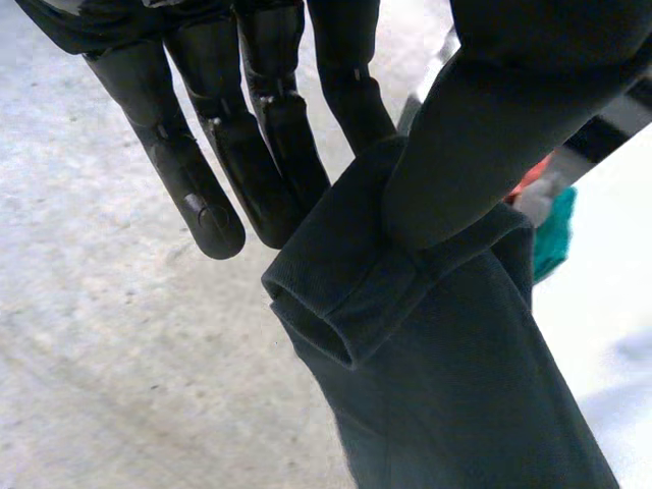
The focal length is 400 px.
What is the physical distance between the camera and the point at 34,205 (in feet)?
2.549

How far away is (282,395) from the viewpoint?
29.76 inches

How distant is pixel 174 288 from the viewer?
0.792 m

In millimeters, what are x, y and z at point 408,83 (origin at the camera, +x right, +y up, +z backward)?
(323, 659, -1591)

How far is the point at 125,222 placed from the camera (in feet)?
2.720

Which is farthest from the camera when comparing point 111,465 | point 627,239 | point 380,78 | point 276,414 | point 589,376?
point 380,78

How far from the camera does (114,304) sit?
2.406ft

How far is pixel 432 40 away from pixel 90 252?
180.0cm

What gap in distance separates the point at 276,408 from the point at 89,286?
0.413 metres

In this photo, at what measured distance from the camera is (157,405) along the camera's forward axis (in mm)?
671

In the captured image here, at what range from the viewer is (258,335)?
803 mm

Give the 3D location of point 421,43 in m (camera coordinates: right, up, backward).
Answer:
(0.437, 0.951, -1.844)

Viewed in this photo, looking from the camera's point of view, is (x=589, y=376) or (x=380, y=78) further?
(x=380, y=78)

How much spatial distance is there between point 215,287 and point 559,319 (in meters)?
0.616

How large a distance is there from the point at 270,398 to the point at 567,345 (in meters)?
0.505

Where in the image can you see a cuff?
[336, 305]

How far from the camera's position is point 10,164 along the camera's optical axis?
80.4 cm

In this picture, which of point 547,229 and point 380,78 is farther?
point 380,78
